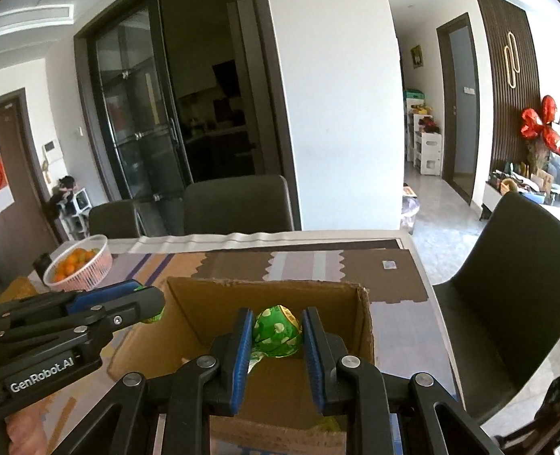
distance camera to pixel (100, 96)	1.357 metres.
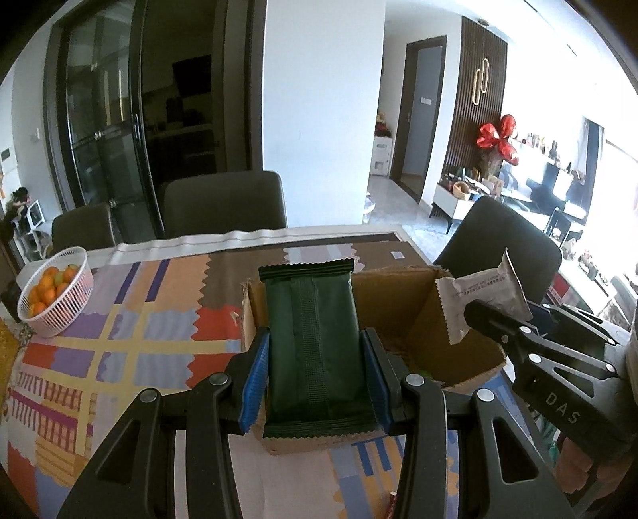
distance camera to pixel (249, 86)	0.920 metres.
